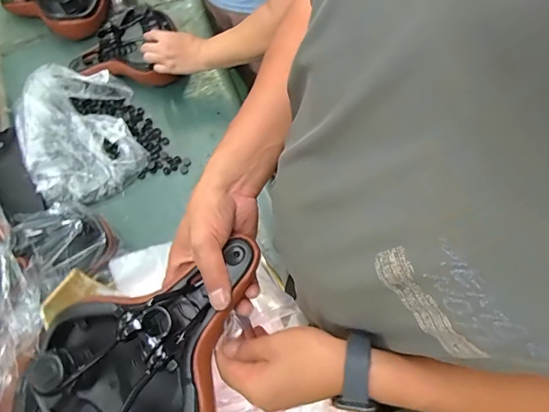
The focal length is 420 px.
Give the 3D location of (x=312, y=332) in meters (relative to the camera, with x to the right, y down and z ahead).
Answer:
(0.035, 0.116, 0.387)

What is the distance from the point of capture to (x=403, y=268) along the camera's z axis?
0.262 m

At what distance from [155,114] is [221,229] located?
0.590 metres

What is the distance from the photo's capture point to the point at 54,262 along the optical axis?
2.335 feet

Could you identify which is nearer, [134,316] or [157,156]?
[134,316]

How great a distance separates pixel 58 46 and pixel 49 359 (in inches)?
33.68

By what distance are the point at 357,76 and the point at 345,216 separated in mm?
101

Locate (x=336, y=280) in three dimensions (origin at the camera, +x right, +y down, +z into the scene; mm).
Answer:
(50, 60, 340)

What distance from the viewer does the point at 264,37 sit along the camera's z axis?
722 millimetres

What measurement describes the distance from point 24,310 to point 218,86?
1.935 ft

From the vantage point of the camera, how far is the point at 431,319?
0.270m

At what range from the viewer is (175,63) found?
0.824 m

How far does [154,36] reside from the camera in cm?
82.1

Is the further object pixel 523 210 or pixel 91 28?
pixel 91 28

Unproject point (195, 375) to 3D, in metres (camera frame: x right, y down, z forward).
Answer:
(-0.073, 0.157, 0.390)

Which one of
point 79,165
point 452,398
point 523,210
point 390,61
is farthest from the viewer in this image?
point 79,165

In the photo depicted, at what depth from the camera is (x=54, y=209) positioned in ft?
2.691

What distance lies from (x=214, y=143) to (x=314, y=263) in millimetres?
576

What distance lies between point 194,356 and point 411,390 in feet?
0.639

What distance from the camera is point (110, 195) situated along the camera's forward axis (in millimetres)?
851

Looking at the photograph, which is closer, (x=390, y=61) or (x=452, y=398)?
(x=390, y=61)

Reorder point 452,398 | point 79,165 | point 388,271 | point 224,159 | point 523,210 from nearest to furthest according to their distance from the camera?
point 523,210 < point 388,271 < point 452,398 < point 224,159 < point 79,165

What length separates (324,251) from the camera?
34.3 cm
